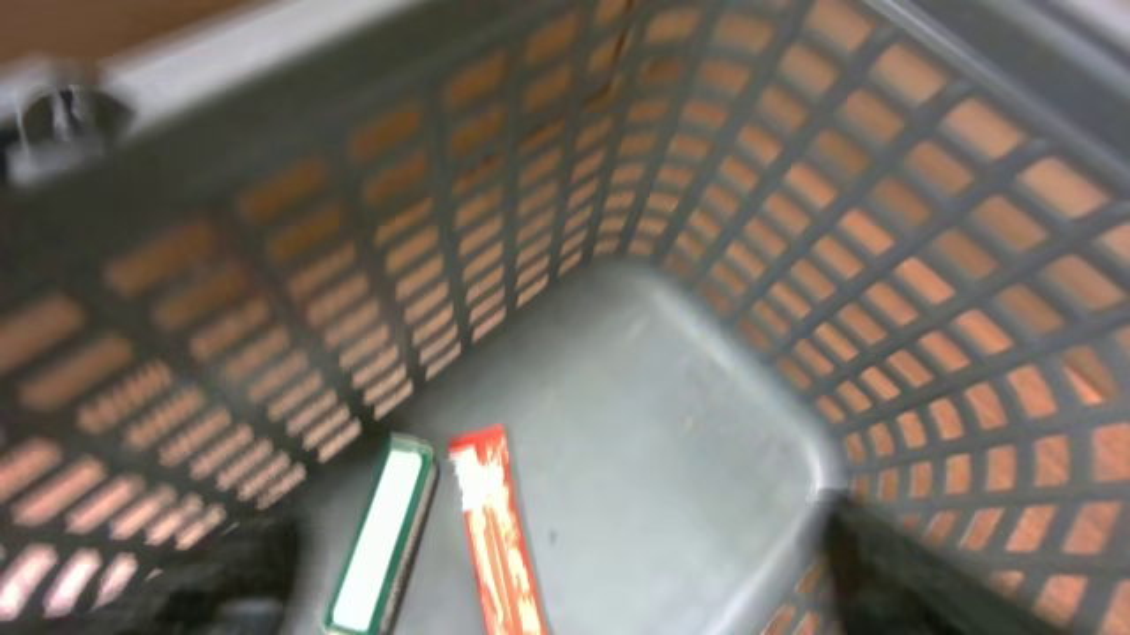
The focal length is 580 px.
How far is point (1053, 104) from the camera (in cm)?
19.7
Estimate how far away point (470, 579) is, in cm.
31.5
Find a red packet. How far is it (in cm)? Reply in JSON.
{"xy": [481, 452], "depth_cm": 34.3}
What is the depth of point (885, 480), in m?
0.334
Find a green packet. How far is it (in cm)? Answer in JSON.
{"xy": [375, 572], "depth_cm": 29.1}
